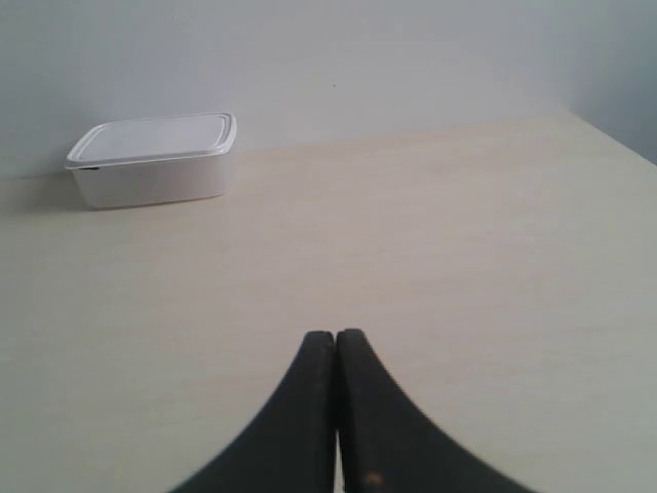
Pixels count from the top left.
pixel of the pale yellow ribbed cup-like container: No pale yellow ribbed cup-like container visible
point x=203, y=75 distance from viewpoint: 0.63 m
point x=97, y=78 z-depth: 0.62 m
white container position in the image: x=153, y=159
